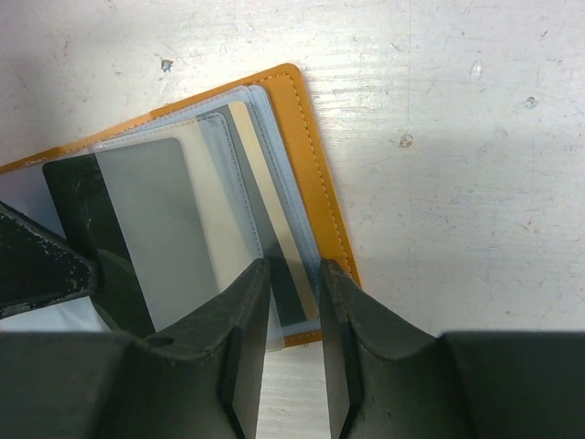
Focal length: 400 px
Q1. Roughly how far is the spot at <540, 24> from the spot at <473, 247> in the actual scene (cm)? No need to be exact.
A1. 8 cm.

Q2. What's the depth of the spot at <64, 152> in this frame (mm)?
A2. 164 mm.

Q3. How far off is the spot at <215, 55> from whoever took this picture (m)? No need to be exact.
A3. 0.15 m.

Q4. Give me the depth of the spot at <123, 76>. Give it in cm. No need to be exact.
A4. 15 cm.

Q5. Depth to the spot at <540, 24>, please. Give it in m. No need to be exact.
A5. 0.13 m.

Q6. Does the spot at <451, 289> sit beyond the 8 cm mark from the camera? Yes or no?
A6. Yes.

